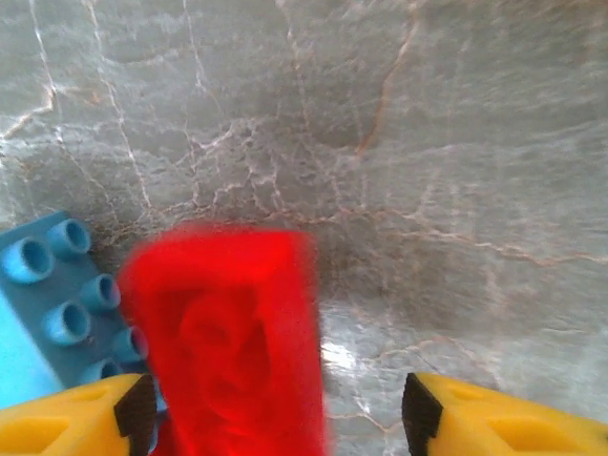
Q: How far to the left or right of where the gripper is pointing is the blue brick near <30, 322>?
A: left: 2.0 inches
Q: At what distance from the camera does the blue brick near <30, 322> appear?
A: about 3.3 inches
